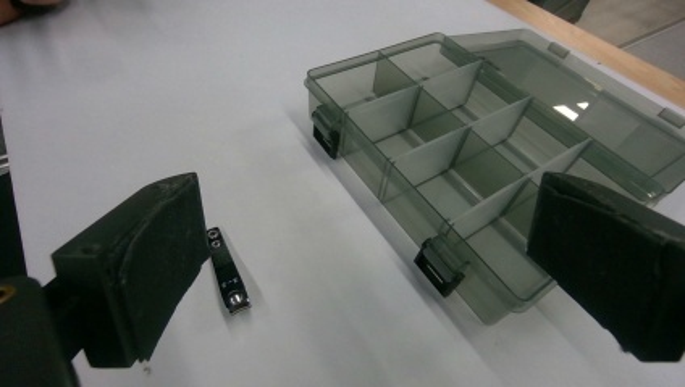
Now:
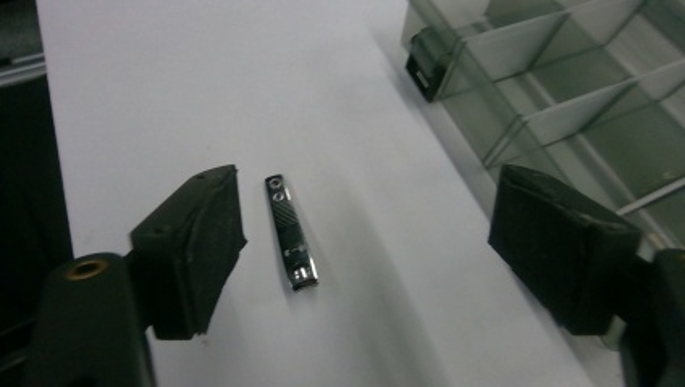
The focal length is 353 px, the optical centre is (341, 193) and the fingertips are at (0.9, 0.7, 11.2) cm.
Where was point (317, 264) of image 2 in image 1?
[250, 291]
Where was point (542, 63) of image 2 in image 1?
[417, 122]
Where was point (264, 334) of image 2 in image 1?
[207, 355]
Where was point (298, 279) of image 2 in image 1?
[233, 304]
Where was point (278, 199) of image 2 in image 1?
[216, 245]
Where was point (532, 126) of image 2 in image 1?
[398, 165]
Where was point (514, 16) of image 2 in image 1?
[389, 91]
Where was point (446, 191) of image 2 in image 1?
[353, 224]
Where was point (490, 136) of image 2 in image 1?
[378, 178]
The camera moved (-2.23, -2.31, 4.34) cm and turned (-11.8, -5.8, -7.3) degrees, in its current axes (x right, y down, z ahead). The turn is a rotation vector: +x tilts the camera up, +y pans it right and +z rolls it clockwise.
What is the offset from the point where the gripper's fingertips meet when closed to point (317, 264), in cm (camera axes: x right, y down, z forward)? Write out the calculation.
In image 1: (250, 291)
Lens distortion: small
Corrected for the turn = (250, 291) rotated by (11.8, 5.8, 7.3) degrees = (283, 205)
Disparity in y = 205 - 264 = -59 px
Pixels from centre = 205 - 193 = 12 px
Depth = (focal length · move down - pixels from centre · move ahead) / disparity = (353 · (-2.31) - 12 · 4.34) / (-59) = (-815.43 - 52.08) / (-59) = -867.51 / (-59) = 14.7 cm
Right of the camera = (x - centre x) · depth / focal length = (317 - 341) · 14.7 / 353 = -1.0 cm
Down from the camera = (y - centre y) · depth / focal length = (264 - 193) · 14.7 / 353 = 3.0 cm
From the fingertips = (right, down, depth) - fingertips = (-1.0, 3.0, 14.7) - (0.9, 0.7, 11.2) = (-1.9, 2.3, 3.5) cm
Between the fingers? no
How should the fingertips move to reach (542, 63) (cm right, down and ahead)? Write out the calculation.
In image 1: (417, 122)
Lens distortion: small
Corrected for the turn = (417, 122) rotated by (11.8, 5.8, 7.3) degrees = (476, 53)
Disparity in x = 476 - 542 = -66 px
Pixels from centre = 476 - 341 = 135 px
Depth = (focal length · move right - pixels from centre · move ahead) / disparity = (353 · (-2.23) - 135 · 4.34) / (-66) = (-787.19 - 585.9) / (-66) = -1373.09 / (-66) = 20.8 cm
Right of the camera = (x - centre x) · depth / focal length = (542 - 341) · 20.8 / 353 = 11.8 cm
Down from the camera = (y - centre y) · depth / focal length = (63 - 193) · 20.8 / 353 = -7.7 cm
From the fingertips = (right, down, depth) - fingertips = (11.8, -7.7, 20.8) - (0.9, 0.7, 11.2) = (10.9, -8.4, 9.6) cm
Between the fingers? no
